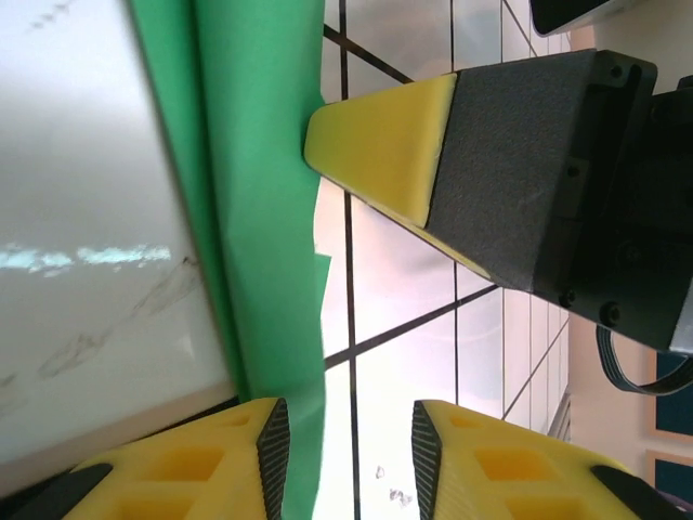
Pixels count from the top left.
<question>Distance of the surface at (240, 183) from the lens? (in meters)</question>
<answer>Around 0.094 meters</answer>
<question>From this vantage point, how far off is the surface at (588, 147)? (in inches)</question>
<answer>Around 4.2 inches</answer>
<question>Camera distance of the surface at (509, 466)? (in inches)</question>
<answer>Around 2.8 inches</answer>
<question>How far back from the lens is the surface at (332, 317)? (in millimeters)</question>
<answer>Around 133 millimeters</answer>
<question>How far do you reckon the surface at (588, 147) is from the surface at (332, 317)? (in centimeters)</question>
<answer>Around 8.4 centimeters</answer>
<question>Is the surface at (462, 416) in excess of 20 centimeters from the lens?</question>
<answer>No</answer>
